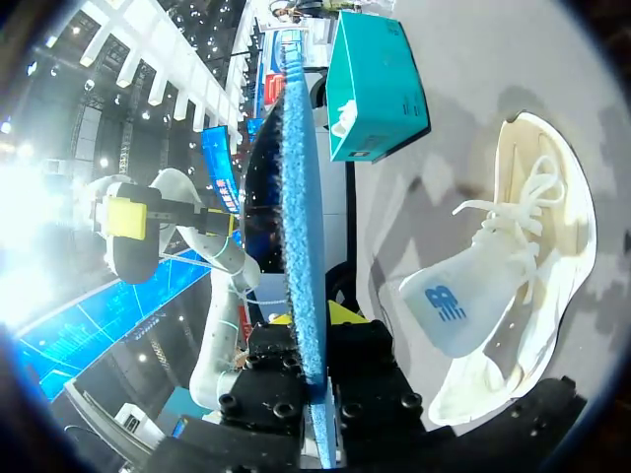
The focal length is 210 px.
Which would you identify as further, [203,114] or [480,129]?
[203,114]

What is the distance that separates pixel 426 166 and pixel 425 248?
15.9cm

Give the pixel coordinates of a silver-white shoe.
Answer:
(518, 286)

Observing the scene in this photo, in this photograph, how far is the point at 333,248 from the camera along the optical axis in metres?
2.698

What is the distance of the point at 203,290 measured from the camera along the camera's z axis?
229.89 inches

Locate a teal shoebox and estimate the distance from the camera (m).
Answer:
(375, 84), 0.291 m

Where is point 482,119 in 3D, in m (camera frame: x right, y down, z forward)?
(0.208, -0.138, 0.180)

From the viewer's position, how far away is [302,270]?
0.168 feet

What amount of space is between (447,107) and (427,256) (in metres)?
0.272

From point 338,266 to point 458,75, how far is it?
2563 mm

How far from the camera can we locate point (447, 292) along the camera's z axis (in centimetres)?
9.5

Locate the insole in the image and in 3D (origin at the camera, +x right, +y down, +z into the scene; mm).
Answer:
(301, 227), at (-5, 0, 51)

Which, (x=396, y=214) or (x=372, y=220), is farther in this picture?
(x=372, y=220)

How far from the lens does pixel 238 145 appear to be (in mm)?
5964

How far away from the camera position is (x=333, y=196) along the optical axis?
2633 mm

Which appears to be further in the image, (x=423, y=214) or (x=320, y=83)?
(x=320, y=83)

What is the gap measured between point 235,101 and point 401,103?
7630 mm

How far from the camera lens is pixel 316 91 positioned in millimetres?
2365

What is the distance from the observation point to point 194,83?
185.34 inches

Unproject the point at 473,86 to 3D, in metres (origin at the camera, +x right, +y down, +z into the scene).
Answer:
(0.206, -0.189, 0.173)
